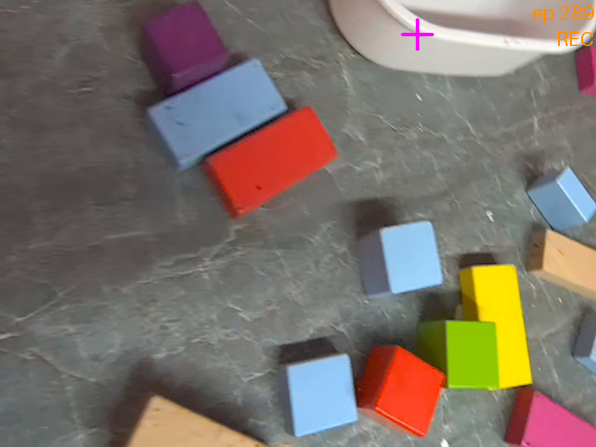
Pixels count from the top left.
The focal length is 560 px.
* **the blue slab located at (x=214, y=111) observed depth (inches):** 11
